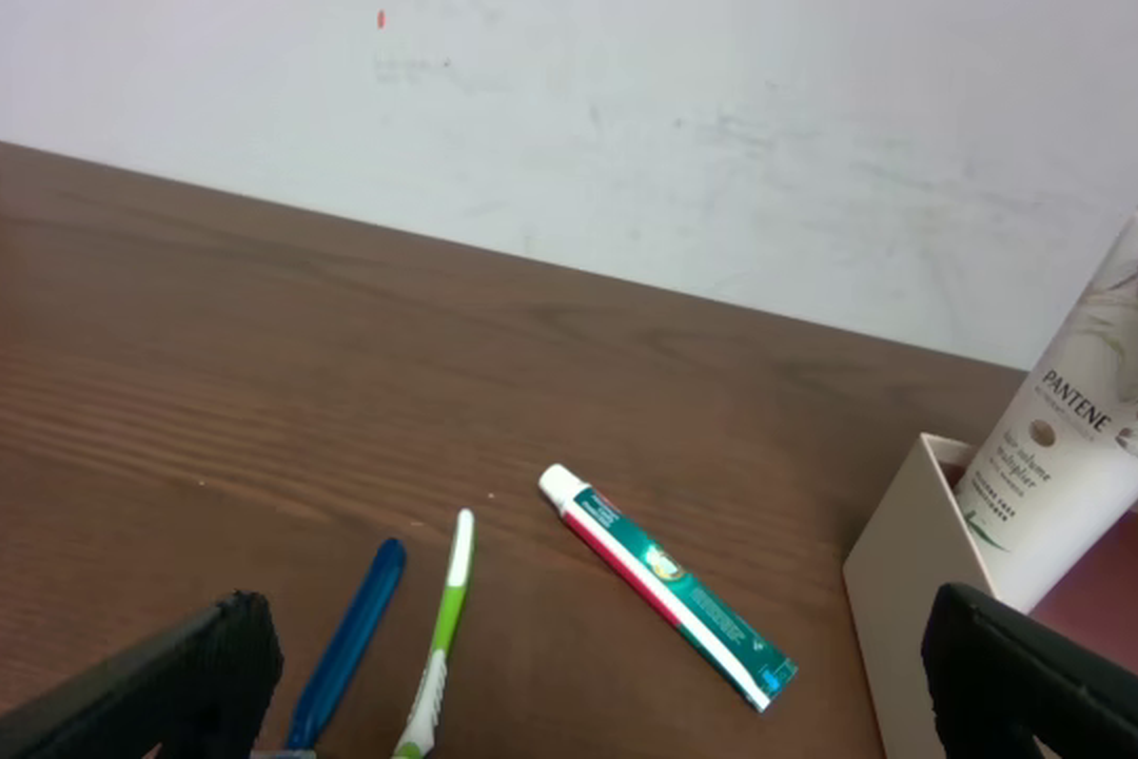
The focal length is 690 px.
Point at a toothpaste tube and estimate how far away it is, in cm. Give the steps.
Position in the image: (744, 656)
Edge pixels: (550, 467), (778, 689)
Apparent size = √((778 − 550)² + (689 − 467)²) = 318 px
Actual size ≈ 14.4 cm
Depth = focal length × actual size / apparent size = 690 × 14.4 / 318 = 31.2 cm
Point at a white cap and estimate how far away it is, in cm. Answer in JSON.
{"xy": [559, 483], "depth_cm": 34.2}
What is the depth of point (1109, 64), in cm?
49.4
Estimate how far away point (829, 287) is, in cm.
60.5
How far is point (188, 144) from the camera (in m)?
0.583
